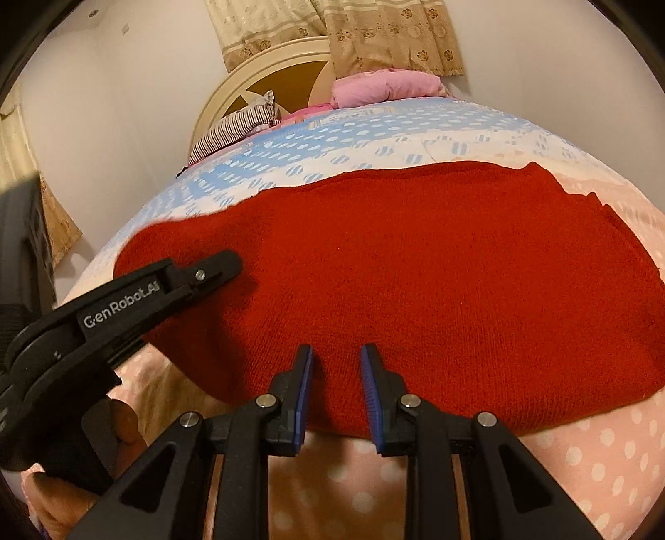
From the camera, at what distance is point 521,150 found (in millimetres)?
266

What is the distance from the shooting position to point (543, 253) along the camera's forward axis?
0.405 ft

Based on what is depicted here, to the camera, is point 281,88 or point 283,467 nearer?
point 283,467

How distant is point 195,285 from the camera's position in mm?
106

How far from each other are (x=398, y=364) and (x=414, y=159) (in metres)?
0.290

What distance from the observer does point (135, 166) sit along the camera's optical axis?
5.058 feet

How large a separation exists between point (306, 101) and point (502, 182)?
5.284 feet

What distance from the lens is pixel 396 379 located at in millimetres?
88

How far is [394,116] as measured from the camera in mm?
576

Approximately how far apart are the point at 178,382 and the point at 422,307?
169 millimetres

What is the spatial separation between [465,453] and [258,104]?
174.3cm

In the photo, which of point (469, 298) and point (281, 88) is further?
point (281, 88)

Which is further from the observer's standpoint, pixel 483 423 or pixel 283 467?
pixel 283 467

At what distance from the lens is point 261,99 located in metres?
1.261

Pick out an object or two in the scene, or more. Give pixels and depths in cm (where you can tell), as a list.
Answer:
- red knitted garment [416,270]: 14.2 cm
- bed cover [603,457]
- pink pillow [387,85]: 87.5 cm
- striped pillow [237,129]: 121.8 cm

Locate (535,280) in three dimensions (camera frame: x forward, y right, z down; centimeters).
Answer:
(11.4, 11.4, -0.5)

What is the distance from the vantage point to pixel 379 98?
906 mm

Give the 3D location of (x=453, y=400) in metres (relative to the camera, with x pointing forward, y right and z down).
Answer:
(0.093, 0.050, 0.047)
